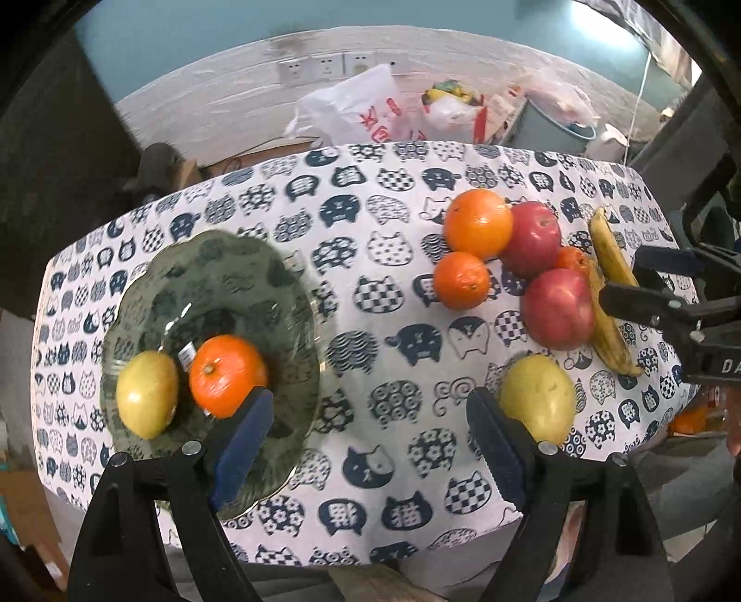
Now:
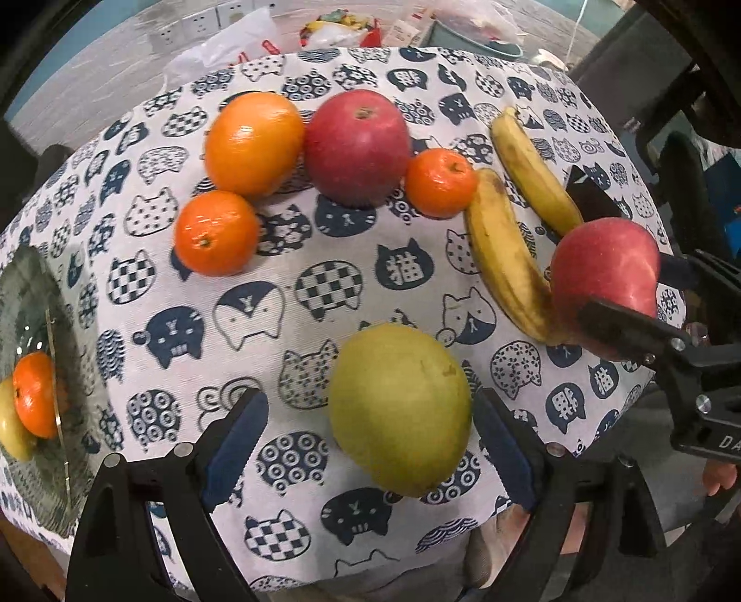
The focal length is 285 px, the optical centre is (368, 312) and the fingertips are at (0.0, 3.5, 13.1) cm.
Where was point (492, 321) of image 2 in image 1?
[590, 357]
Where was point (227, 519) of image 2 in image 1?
[438, 481]
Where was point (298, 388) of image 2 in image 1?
[495, 386]
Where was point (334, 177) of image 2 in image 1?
[525, 260]
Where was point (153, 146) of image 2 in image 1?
[376, 192]
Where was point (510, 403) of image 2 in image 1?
[599, 406]
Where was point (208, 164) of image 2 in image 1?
[451, 230]
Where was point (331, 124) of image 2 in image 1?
[527, 226]
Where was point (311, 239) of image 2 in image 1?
[500, 294]
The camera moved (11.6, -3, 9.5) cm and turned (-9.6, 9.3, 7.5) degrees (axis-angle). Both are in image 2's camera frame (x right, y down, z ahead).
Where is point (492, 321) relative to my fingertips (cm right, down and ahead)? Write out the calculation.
Match in image 1: (590, 357)
Lens distortion: too large to triangulate
Estimated depth: about 18.0 cm
Right of the camera: about 8.4 cm
Down from the camera: about 0.6 cm
Offset = (right, down, depth) - fingertips = (8.4, 0.6, 18.0) - (0.0, 3.5, 13.1) = (8.4, -2.9, 4.9) cm
Between the fingers? no
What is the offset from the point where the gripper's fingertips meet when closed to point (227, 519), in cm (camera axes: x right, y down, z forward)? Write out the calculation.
Match in image 1: (438, 481)
Lens distortion: too large to triangulate
Estimated depth: about 11.7 cm
Right of the camera: about -8.2 cm
Down from the camera: about 12.0 cm
Offset = (right, down, depth) - fingertips = (-8.2, 12.0, 11.7) - (0.0, 3.5, 13.1) = (-8.2, 8.5, -1.4) cm
Between the fingers? no
